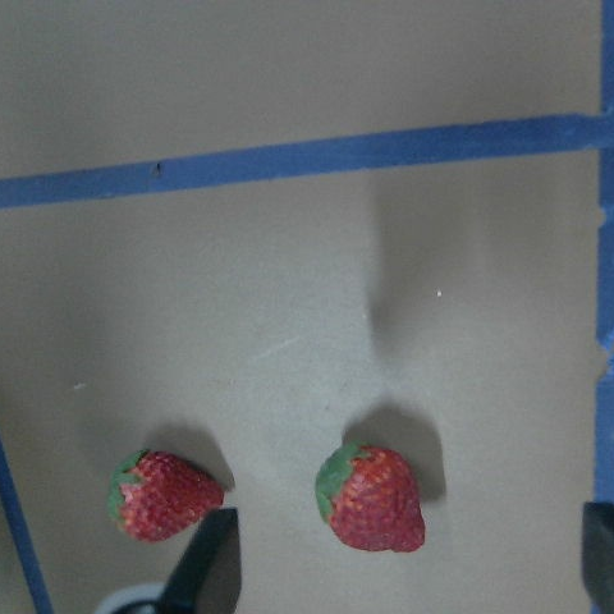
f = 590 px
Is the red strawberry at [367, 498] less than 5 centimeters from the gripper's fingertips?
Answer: Yes.
